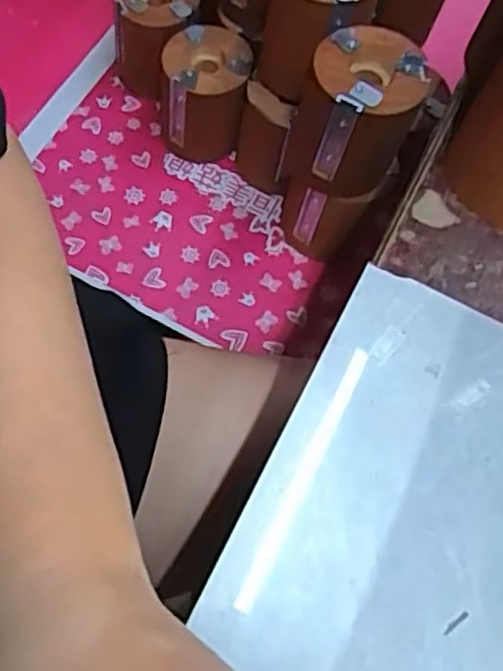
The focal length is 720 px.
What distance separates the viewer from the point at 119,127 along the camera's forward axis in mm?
681

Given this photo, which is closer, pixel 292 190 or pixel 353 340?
pixel 353 340

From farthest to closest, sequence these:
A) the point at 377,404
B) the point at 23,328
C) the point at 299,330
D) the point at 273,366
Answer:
1. the point at 299,330
2. the point at 273,366
3. the point at 377,404
4. the point at 23,328

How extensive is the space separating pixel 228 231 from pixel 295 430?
0.35 metres

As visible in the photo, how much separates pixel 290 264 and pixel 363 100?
19.8 centimetres

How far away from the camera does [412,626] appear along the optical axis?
0.31m

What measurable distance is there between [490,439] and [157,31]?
462 mm

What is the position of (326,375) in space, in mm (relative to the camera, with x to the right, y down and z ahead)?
(33, 16, 342)

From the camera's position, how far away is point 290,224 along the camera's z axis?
0.66 meters

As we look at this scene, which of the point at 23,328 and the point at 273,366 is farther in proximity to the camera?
the point at 273,366

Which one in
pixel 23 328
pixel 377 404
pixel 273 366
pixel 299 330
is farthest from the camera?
pixel 299 330

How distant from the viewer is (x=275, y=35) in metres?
0.56

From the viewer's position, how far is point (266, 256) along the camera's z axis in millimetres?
647

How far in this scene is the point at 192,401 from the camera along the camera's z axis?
18.35 inches

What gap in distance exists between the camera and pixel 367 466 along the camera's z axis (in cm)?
32.7

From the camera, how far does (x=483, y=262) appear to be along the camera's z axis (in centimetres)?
39.3

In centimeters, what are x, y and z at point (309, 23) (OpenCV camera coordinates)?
(4.2, -23.2, 52.0)

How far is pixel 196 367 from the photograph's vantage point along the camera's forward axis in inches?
18.74

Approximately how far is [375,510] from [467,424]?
59 millimetres

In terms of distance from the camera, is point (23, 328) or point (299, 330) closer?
point (23, 328)

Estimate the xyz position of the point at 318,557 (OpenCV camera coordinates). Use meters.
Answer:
(0.025, 0.089, 0.311)

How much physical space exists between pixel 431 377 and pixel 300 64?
0.31 meters

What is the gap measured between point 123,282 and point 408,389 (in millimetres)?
334
